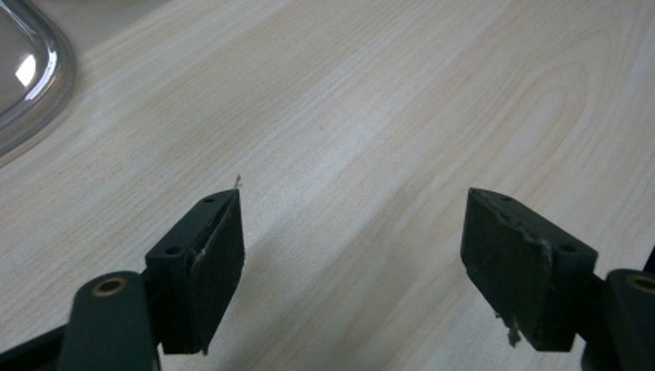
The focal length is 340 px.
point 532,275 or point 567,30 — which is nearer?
point 532,275

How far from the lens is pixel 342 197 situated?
130 mm

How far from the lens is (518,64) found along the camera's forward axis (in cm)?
16.3

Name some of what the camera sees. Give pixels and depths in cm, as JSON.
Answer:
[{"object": "brown translucent lid", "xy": [22, 70], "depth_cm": 13.7}]

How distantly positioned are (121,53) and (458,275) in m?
0.170

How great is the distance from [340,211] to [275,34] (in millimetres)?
93

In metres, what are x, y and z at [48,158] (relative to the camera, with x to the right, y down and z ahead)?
(-0.107, -0.010, 0.128)

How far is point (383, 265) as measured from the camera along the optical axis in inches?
4.73

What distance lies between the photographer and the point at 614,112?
155 millimetres

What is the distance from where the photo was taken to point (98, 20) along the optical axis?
0.156 metres

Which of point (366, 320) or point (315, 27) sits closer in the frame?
point (366, 320)

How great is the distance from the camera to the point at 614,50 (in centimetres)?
17.1

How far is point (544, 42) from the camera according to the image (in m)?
0.170

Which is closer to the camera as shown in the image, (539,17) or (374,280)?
(374,280)

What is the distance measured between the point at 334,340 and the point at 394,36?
140 millimetres

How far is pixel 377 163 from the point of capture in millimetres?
136

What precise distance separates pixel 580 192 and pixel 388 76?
0.310ft

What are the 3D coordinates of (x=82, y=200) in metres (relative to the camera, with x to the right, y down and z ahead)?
(-0.090, 0.006, 0.122)
